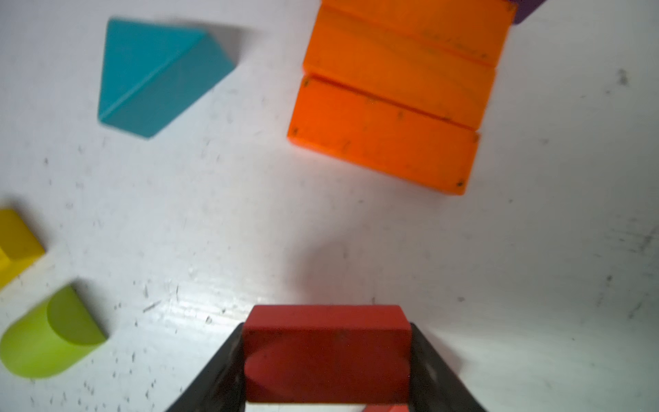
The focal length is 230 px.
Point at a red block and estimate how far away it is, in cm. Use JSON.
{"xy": [321, 354], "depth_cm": 8.1}
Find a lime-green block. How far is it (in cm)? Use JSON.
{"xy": [56, 335], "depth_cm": 10.9}
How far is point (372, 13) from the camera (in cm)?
10.8
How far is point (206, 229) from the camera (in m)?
0.125
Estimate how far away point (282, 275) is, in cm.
12.5
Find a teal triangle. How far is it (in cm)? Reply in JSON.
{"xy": [142, 46], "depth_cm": 9.3}
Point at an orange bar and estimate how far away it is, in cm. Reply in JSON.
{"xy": [346, 125], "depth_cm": 11.0}
